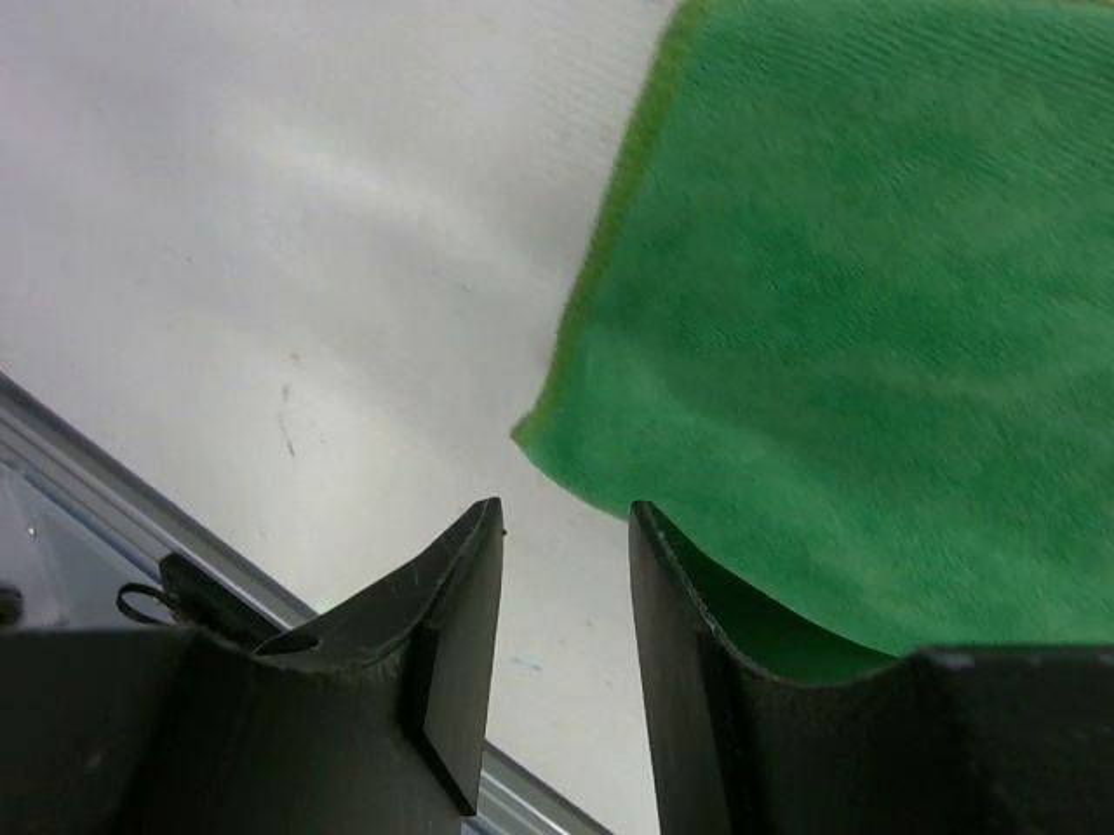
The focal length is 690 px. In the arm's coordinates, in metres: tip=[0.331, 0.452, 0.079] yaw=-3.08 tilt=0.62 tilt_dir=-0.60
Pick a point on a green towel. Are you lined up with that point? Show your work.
Green towel: pixel (838, 338)
Going straight down, the gripper lands at: (667, 405)
Gap right in the image ≈ 0.042 m
Gap up in the image ≈ 0.028 m
Image right, in the arm's axes = (cos(yaw), sin(yaw)) = (cos(-3.08), sin(-3.08)) = (-0.998, -0.062)
Image up, in the arm's axes = (-sin(yaw), cos(yaw)) = (0.062, -0.998)
Move = gap right · image right + gap up · image up = 0.042 · (-0.998, -0.062) + 0.028 · (0.062, -0.998) = (-0.040, -0.031) m
New position = tip + move = (0.331, 0.452) + (-0.040, -0.031) = (0.291, 0.421) m
Length of the move = √((-0.040)² + (-0.031)²) = 0.051 m
Lined up (within 0.02 m)? 0.051 ≥ 0.02, so no
